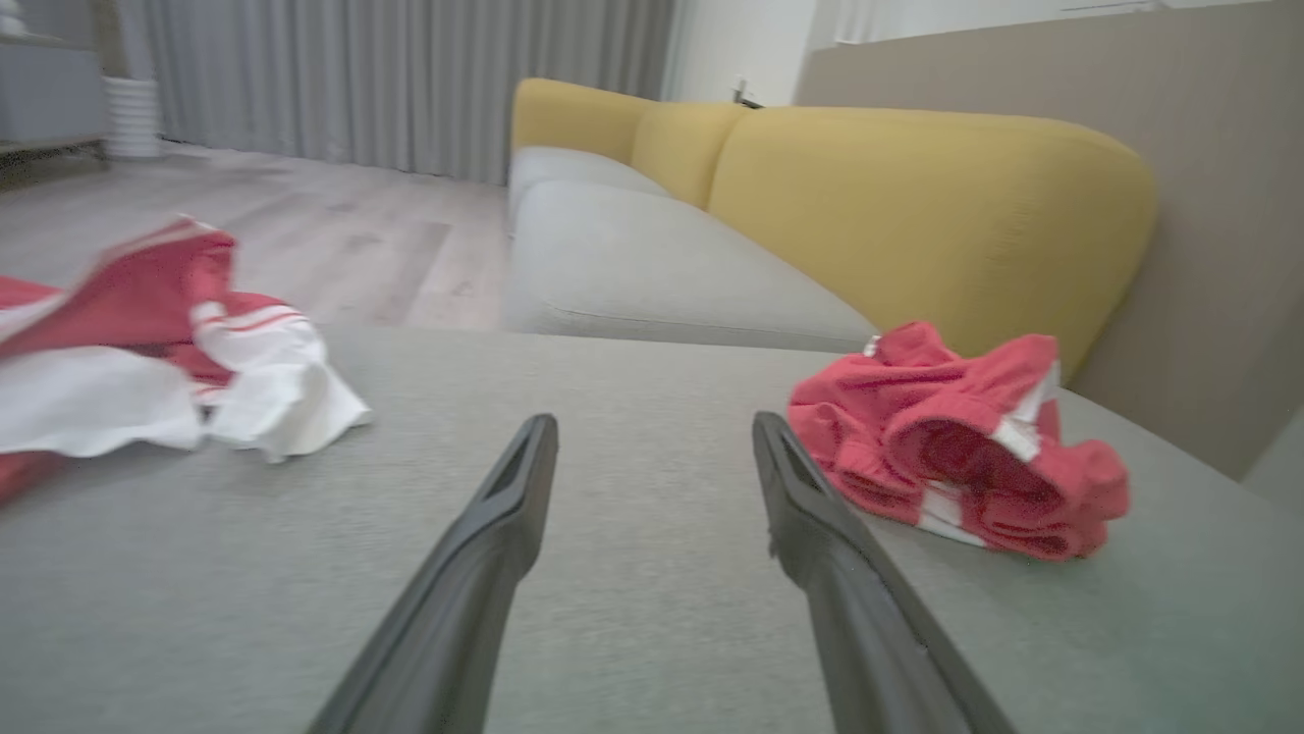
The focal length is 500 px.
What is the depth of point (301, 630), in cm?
16.6
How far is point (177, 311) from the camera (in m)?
0.259
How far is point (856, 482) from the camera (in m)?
0.273
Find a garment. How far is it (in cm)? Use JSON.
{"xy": [958, 450], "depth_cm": 26.7}
